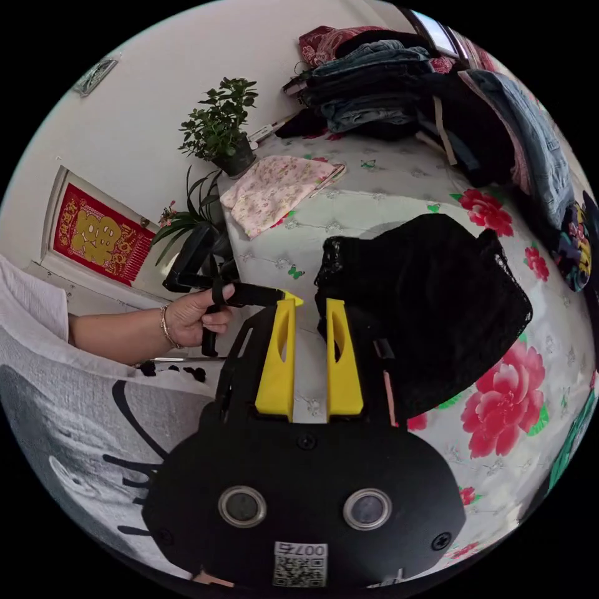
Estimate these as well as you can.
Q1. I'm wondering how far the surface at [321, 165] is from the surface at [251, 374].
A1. Around 53.7 cm.

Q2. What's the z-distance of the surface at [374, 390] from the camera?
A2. Around 6.2 cm.

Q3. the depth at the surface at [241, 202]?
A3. Around 49.2 cm.

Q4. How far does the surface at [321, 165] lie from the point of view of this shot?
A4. Around 39.3 cm.

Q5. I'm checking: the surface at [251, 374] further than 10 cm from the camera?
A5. No.

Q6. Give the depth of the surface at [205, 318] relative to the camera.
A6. Around 21.4 cm.

